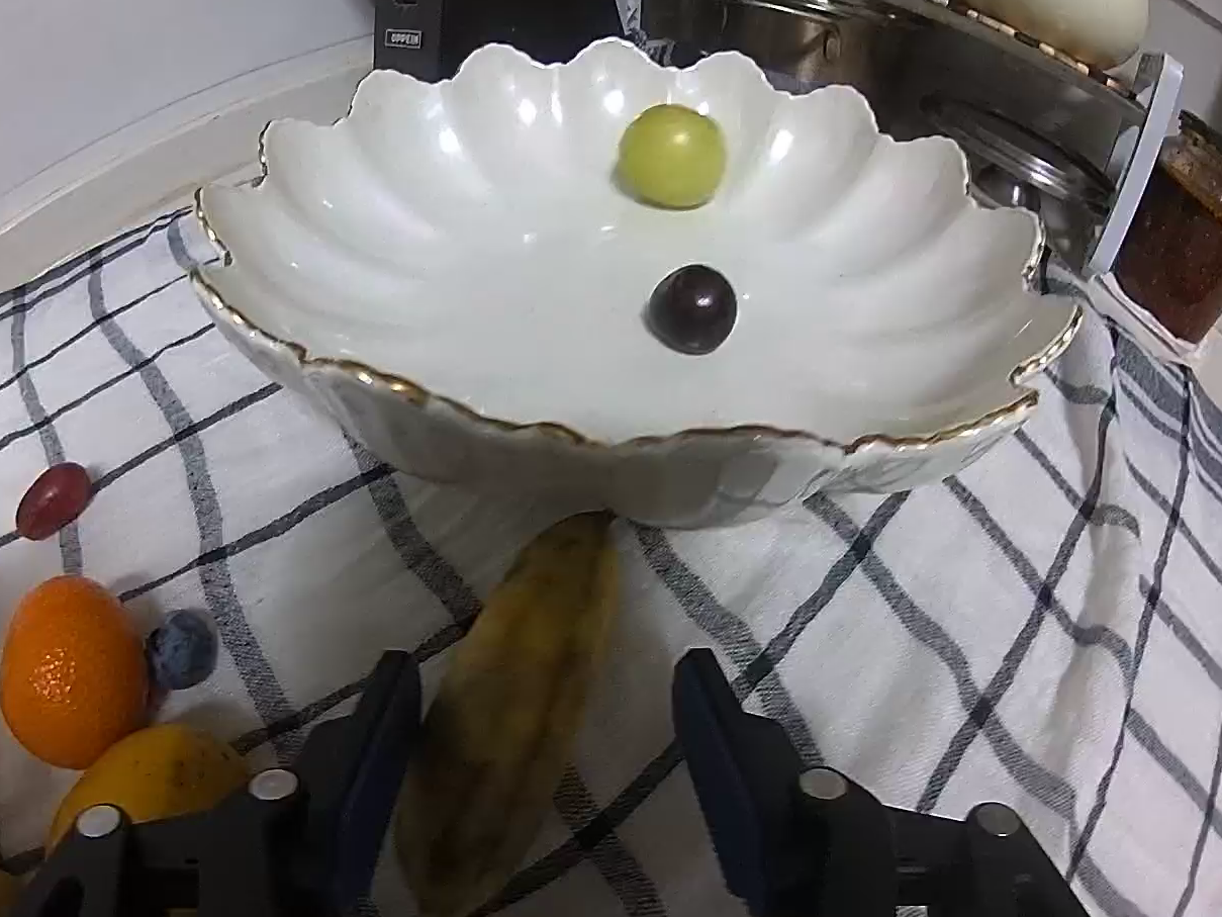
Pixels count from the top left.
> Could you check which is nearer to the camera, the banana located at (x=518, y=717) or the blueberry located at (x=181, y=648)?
The banana.
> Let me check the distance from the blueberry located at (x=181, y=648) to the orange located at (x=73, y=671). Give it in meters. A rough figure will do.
About 0.03 m.
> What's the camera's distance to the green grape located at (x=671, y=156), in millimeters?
About 235 mm.
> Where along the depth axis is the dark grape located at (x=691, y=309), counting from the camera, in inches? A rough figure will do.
About 7 in.
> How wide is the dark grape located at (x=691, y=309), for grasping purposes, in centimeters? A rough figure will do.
About 3 cm.
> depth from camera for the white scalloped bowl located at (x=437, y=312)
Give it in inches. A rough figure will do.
About 9 in.
